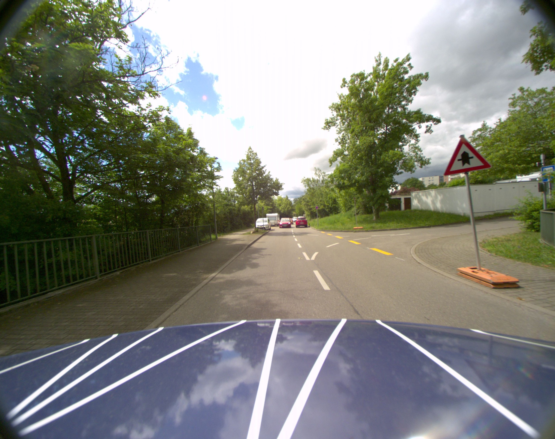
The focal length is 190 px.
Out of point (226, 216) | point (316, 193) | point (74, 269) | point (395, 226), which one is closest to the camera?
point (74, 269)

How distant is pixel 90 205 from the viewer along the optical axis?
7.23m

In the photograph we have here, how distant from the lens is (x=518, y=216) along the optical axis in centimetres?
937

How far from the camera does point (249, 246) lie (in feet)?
35.8

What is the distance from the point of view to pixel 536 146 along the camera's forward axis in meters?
20.9

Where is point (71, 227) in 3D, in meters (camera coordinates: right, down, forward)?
(-5.36, 0.14, 5.04)

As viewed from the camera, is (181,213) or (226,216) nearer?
(181,213)

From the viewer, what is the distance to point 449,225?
52.7 ft

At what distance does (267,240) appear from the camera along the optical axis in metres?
14.8

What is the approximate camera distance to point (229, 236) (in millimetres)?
17595

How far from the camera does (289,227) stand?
3230 cm

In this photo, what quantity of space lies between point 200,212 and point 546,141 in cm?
3529

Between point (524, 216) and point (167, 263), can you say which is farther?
point (524, 216)

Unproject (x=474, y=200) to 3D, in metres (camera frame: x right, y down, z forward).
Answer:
(17.52, -1.90, 17.45)

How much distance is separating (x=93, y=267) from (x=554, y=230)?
1265 cm

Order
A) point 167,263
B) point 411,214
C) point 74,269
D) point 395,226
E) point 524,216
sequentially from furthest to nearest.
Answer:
point 411,214 → point 395,226 → point 524,216 → point 167,263 → point 74,269

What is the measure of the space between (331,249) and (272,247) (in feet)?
11.1

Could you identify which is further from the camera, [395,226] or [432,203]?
[432,203]

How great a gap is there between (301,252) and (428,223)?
1384cm

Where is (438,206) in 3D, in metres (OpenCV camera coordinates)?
(16.67, -1.63, 20.34)

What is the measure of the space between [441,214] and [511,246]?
14668 mm

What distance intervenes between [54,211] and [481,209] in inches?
1067

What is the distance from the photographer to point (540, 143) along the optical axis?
69.1 feet
